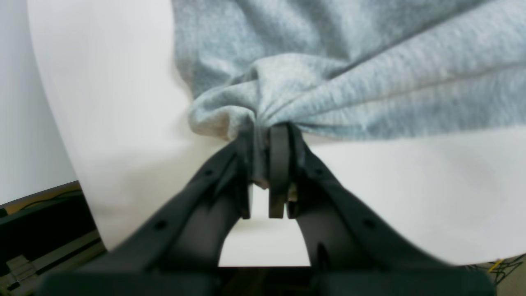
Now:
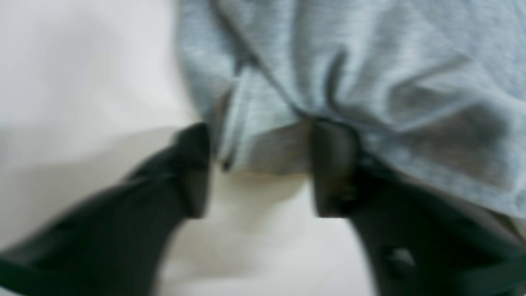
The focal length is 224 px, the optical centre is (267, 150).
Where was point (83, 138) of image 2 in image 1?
[107, 47]
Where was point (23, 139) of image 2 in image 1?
[83, 55]
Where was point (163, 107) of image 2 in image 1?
[135, 16]
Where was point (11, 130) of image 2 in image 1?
[78, 52]
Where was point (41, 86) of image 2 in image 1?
[84, 23]
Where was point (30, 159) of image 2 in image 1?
[88, 66]
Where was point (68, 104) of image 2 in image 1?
[96, 29]
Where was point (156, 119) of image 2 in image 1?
[133, 24]
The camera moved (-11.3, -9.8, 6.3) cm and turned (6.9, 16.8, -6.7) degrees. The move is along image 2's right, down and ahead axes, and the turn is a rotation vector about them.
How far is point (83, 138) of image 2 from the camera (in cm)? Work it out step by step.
Same point in image 1: (107, 47)
Lens distortion: small
Without the rotation = (107, 47) rotated by (-6.9, -16.8, 6.7) degrees = (11, 27)
Disparity in y = 27 − 138 = -111 px
Pixels from centre = 27 − 150 = -123 px
Depth = (focal length × move down − pixels from centre × move ahead) / disparity = (224 × (-9.8) − (-123) × 6.3) / (-111) = (-2195.2 − (-774.9)) / (-111) = -1420.3 / (-111) = 12.8 cm
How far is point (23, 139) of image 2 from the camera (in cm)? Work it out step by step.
Same point in image 1: (83, 55)
Lens distortion: too large to triangulate
Estimated depth ≈ 12.4 cm
